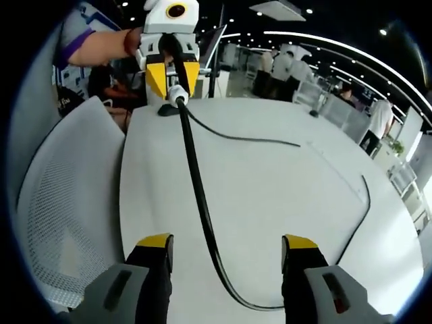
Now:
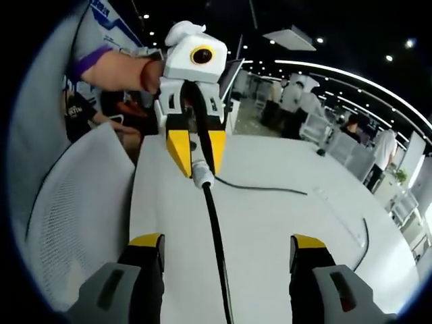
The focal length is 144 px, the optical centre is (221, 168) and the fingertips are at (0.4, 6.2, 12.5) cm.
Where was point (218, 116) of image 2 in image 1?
[193, 53]
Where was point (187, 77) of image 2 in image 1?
[165, 31]
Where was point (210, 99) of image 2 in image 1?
[187, 44]
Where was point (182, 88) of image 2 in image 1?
[160, 39]
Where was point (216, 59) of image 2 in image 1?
[189, 12]
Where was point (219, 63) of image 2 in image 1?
[192, 16]
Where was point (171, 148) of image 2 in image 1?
[149, 78]
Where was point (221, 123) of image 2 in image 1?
[195, 61]
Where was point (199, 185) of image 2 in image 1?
[172, 101]
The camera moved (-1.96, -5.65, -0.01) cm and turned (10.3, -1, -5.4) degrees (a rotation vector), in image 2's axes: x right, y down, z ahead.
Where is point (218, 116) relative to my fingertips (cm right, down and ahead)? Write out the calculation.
Same point in image 1: (193, 53)
Lens distortion: too large to triangulate
Depth ~ 16.8 cm
Right of the camera ~ -0.4 cm
Down from the camera ~ -6.3 cm
From the fingertips = (right, down, depth) - fingertips = (-0.4, -6.3, 16.8) - (0.4, 6.2, 12.5) = (-0.8, -12.5, 4.3) cm
Would the fingertips close on that exact spot? no
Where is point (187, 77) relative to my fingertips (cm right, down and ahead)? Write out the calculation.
Same point in image 1: (165, 31)
Lens distortion: too large to triangulate
Depth ~ 15.7 cm
Right of the camera ~ -4.4 cm
Down from the camera ~ -11.8 cm
From the fingertips = (right, down, depth) - fingertips = (-4.4, -11.8, 15.7) - (0.4, 6.2, 12.5) = (-4.8, -18.0, 3.2) cm
Would the fingertips close on that exact spot? no
